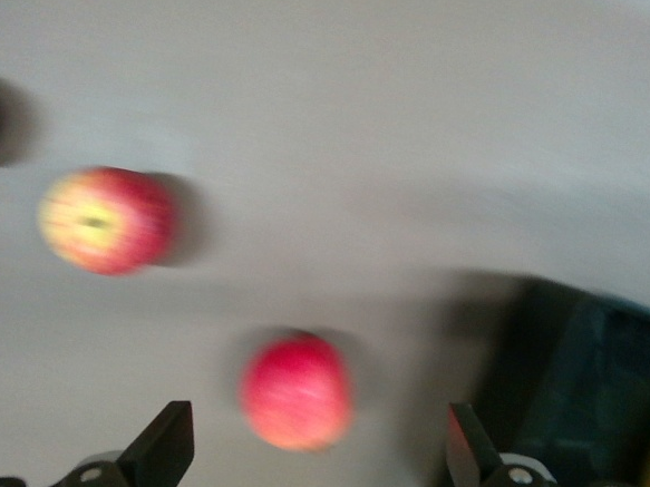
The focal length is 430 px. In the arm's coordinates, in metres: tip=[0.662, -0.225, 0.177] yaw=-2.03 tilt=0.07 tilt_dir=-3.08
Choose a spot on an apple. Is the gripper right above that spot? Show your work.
Apple: at (106, 217)
Going straight down, the gripper lands at: (325, 306)
Error right in the image ≈ -0.133 m
Error up in the image ≈ 0.076 m
Image right, in the arm's axes = (cos(yaw), sin(yaw)) = (cos(-2.03), sin(-2.03)) = (-0.443, -0.896)
Image up, in the arm's axes = (-sin(yaw), cos(yaw)) = (0.896, -0.443)
Move = error right × image right + error up × image up = -0.133 × (-0.443, -0.896) + 0.076 × (0.896, -0.443) = (0.127, 0.086) m
New position = tip + move = (0.662, -0.225) + (0.127, 0.086) = (0.789, -0.139) m
Distance to move = √(0.127² + 0.086²) = 0.153 m
Lined up (within 0.02 m)? 0.153 ≥ 0.02, so no
